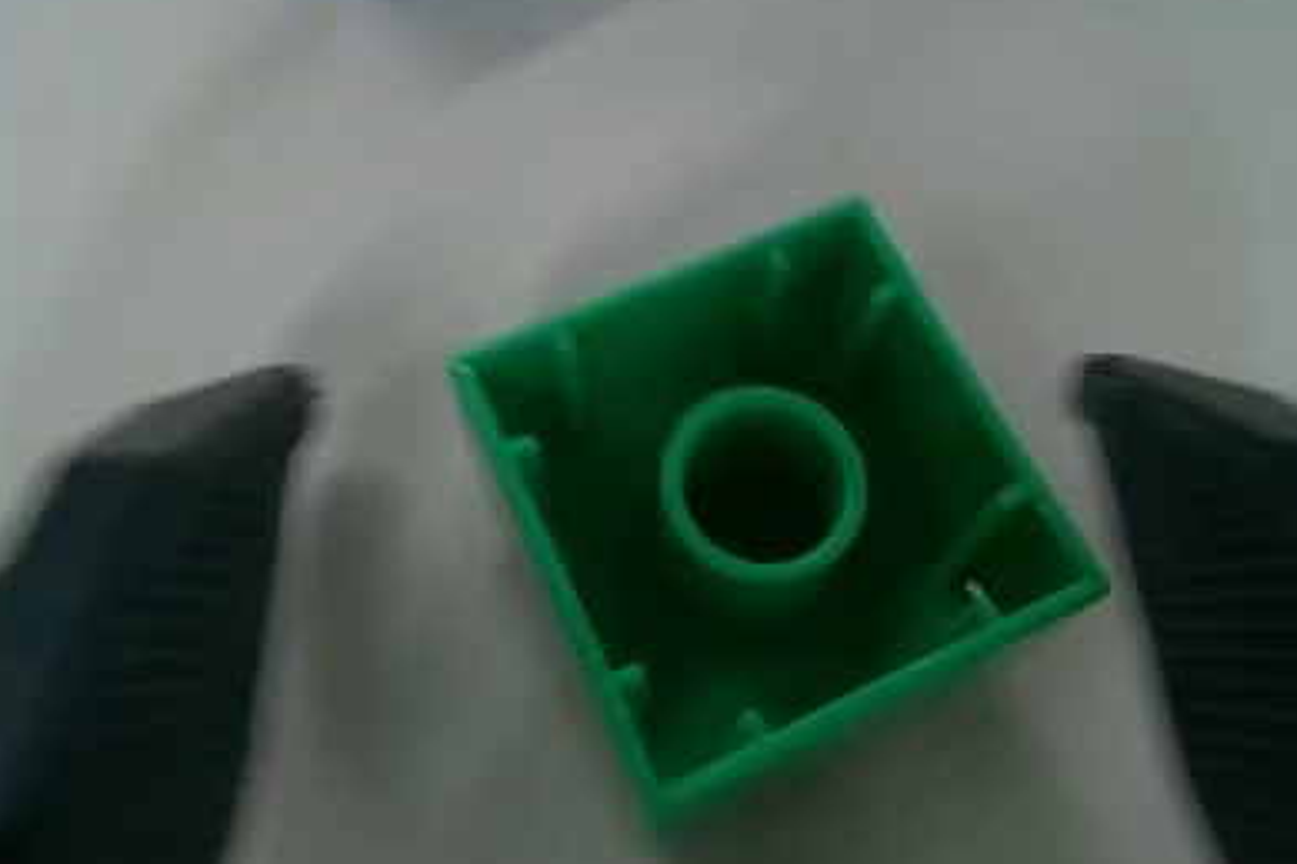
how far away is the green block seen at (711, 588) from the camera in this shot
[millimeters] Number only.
91

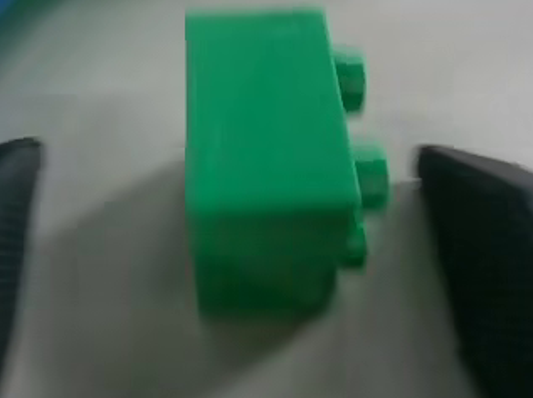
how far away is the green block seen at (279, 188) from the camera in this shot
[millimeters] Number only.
80

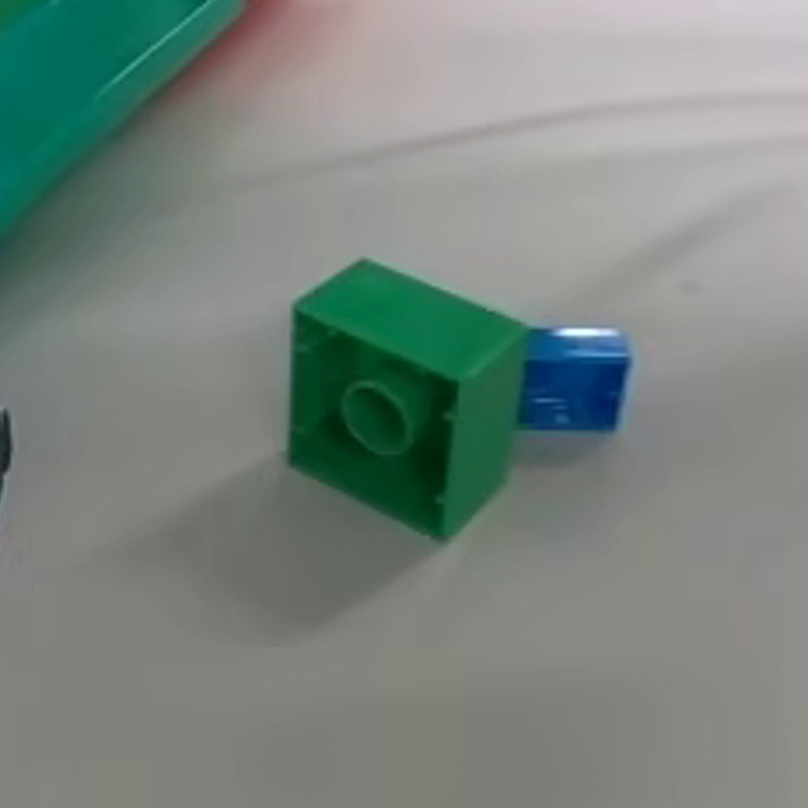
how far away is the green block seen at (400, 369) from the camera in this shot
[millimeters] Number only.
213

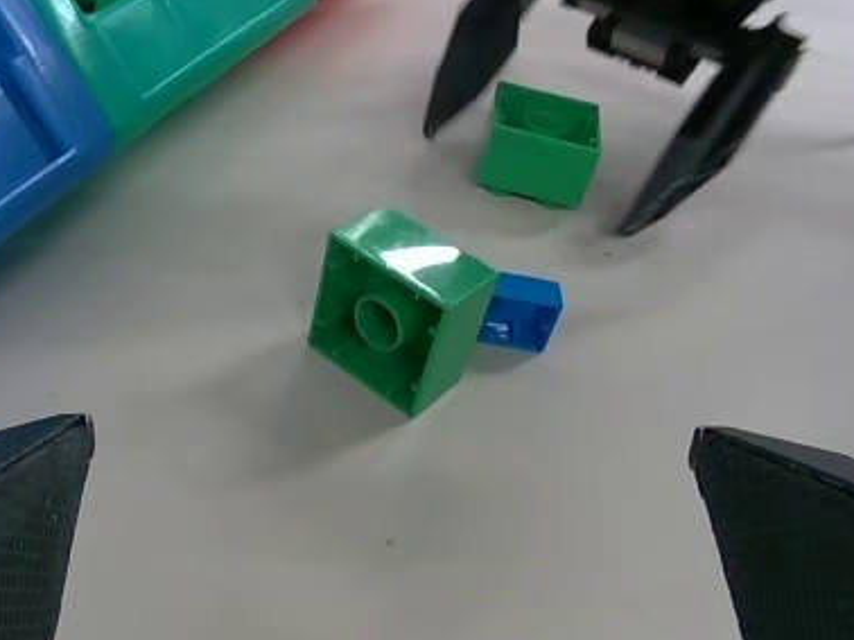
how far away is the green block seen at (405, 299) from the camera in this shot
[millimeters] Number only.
191

